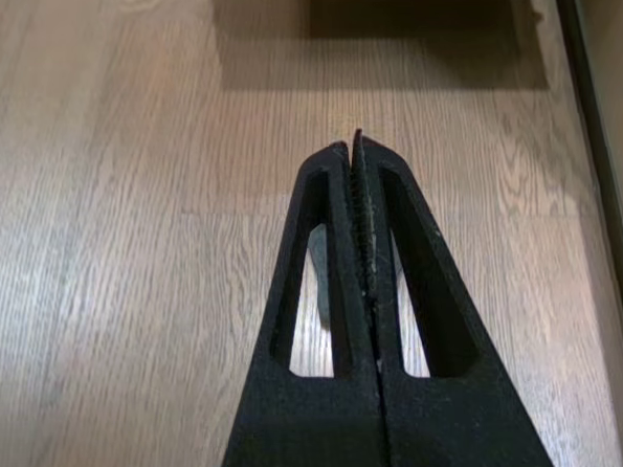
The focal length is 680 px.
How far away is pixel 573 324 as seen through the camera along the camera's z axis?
74.9 centimetres

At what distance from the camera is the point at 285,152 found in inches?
33.32

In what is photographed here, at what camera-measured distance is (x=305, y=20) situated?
3.083ft

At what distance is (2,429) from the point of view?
0.710 metres

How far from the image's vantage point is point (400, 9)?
0.949 meters

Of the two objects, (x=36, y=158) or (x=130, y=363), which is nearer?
(x=130, y=363)

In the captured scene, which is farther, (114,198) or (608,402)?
(114,198)

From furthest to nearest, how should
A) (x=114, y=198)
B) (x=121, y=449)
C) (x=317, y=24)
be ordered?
(x=317, y=24) > (x=114, y=198) > (x=121, y=449)

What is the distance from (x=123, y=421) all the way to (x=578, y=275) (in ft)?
1.718

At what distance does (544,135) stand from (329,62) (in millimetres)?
298

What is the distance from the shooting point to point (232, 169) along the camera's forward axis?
33.03 inches

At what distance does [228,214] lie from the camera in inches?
31.95

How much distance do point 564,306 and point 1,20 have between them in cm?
84.5

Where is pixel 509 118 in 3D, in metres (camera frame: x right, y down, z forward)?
(0.253, -0.150, 0.866)

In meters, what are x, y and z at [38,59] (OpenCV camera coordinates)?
(-0.382, -0.244, 0.916)

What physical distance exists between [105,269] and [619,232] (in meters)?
0.588

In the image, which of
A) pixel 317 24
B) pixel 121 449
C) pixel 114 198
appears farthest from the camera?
pixel 317 24

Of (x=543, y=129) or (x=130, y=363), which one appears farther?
(x=543, y=129)

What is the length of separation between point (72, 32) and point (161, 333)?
18.41 inches

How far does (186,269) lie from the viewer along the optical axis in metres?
0.782

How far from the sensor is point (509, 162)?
0.839 m

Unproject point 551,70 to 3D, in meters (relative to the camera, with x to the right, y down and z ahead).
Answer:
(0.321, -0.221, 0.902)

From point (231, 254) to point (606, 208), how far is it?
44.5 cm
